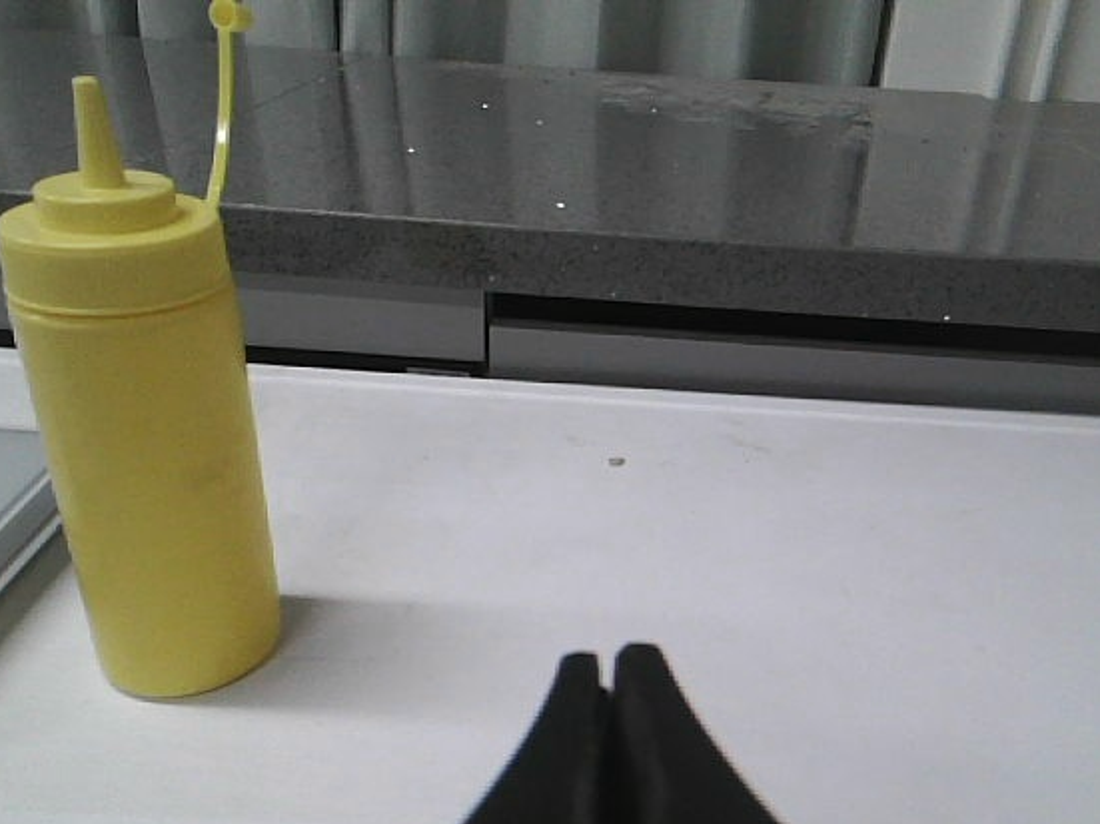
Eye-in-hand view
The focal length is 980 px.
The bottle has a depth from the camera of 272mm.
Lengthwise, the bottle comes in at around 197mm.
